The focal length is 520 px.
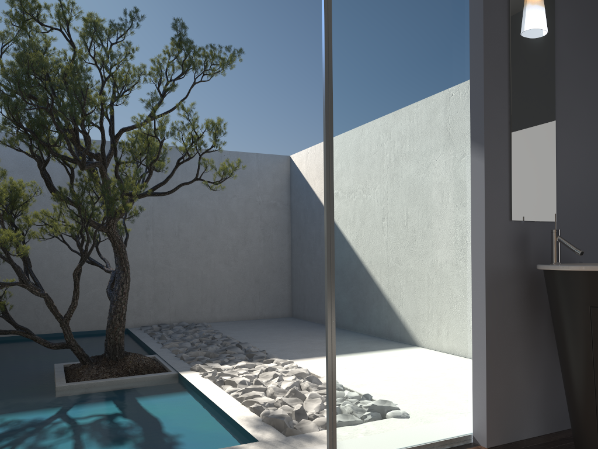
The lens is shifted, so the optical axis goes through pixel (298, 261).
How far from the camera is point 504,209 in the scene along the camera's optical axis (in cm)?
279

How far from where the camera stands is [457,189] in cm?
280

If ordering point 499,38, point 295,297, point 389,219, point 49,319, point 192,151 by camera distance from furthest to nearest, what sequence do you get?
1. point 295,297
2. point 49,319
3. point 192,151
4. point 499,38
5. point 389,219

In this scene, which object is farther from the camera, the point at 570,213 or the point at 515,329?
the point at 570,213

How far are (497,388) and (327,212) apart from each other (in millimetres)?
1349

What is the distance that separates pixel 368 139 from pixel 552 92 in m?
1.22

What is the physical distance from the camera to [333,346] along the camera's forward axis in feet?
8.04

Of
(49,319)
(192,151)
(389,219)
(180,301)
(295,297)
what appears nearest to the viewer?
(389,219)

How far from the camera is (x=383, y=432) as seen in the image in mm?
2592

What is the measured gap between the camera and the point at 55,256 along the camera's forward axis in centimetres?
724

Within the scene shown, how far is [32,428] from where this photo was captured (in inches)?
131

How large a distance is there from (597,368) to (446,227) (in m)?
0.97

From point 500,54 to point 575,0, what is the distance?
0.74 meters

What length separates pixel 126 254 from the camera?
4.92 meters

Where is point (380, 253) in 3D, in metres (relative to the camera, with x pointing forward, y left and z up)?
(2.58, -0.41, 0.04)

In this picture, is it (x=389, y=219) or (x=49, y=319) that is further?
(x=49, y=319)

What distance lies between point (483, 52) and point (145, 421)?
3021 mm

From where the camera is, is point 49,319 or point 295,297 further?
point 295,297

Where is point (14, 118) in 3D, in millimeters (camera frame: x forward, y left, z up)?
(3860, 2128, 1068)

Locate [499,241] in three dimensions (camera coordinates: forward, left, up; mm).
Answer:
(2777, -1075, 109)

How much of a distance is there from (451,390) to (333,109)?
5.24ft

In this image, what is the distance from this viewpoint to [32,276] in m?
4.68

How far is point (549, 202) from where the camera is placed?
293cm
